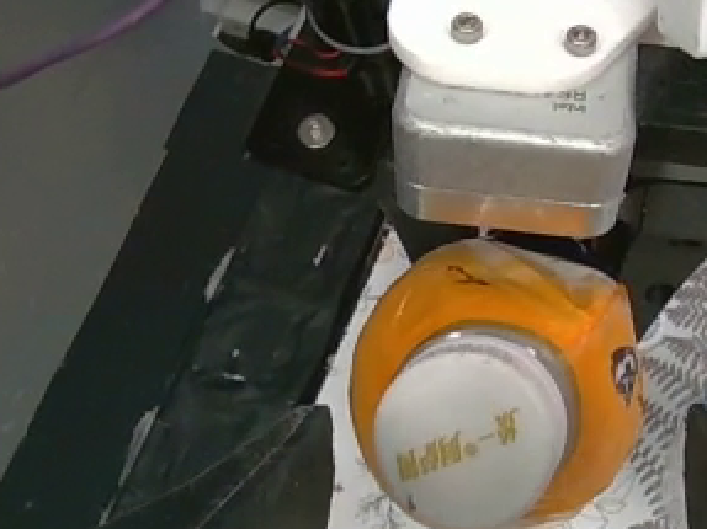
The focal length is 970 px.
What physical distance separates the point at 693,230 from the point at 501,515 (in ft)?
0.324

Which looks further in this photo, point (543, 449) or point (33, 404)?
point (33, 404)

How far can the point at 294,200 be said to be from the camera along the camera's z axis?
516mm

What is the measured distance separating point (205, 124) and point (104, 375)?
143 mm

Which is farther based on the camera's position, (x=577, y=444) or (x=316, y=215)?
(x=316, y=215)

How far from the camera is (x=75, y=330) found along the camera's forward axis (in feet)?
1.668

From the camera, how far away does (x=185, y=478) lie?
472 millimetres

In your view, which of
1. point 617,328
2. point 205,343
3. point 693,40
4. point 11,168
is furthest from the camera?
point 11,168

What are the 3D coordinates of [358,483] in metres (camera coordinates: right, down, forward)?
(0.003, 0.102, 0.452)

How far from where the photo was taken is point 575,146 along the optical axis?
159 mm

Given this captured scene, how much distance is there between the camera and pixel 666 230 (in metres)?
0.215

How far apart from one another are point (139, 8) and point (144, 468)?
0.852ft

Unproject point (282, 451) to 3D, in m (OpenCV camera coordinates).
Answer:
(-0.009, 0.023, 0.123)

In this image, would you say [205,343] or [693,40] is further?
[205,343]

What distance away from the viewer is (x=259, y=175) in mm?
523

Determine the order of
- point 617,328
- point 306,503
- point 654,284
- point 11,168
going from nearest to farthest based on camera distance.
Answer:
1. point 306,503
2. point 617,328
3. point 654,284
4. point 11,168

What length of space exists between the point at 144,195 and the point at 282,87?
92 mm

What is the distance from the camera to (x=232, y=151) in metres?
0.531

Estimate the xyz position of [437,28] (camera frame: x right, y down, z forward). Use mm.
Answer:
(15, -41, 171)

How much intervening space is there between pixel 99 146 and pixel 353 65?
142 millimetres

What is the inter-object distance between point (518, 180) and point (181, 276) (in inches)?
14.23

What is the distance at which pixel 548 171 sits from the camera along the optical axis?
0.163m

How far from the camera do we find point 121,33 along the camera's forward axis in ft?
1.874
